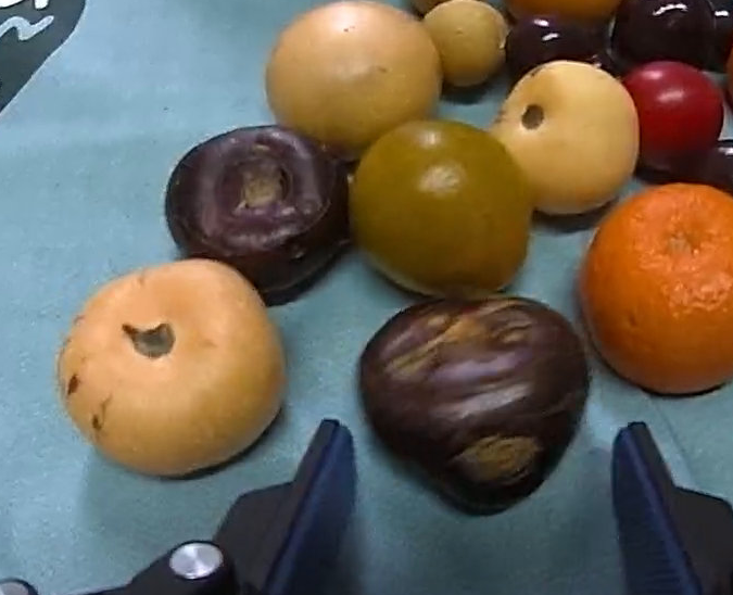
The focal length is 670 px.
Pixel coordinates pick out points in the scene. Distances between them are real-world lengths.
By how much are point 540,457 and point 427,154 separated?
0.065 meters

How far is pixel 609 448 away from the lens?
13.3 centimetres

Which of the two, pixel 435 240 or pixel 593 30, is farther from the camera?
pixel 593 30

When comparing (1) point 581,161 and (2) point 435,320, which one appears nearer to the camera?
(2) point 435,320

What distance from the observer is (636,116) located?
0.153 m

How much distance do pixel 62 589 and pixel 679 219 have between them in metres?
0.148

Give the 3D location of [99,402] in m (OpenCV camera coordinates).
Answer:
(-0.050, 0.019, 0.115)

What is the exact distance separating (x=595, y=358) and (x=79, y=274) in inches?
4.91

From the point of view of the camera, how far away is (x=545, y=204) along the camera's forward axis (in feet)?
0.505

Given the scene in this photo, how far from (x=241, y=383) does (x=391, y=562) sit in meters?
0.044

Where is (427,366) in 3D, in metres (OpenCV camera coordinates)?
(0.011, 0.012, 0.117)

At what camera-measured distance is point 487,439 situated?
0.110 meters

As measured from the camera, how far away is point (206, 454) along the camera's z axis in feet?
0.397

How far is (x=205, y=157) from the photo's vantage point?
0.149 m

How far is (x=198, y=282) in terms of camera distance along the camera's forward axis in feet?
0.426

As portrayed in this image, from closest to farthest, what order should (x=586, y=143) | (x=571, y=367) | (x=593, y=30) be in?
(x=571, y=367), (x=586, y=143), (x=593, y=30)

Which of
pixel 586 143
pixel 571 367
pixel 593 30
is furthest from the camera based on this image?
pixel 593 30

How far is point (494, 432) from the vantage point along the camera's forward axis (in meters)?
0.110

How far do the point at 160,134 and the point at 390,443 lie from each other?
108 mm

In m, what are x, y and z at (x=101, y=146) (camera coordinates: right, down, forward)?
(-0.074, -0.040, 0.172)

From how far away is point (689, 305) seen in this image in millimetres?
122

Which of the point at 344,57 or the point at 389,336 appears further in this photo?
the point at 344,57

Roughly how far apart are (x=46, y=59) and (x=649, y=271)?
186 millimetres
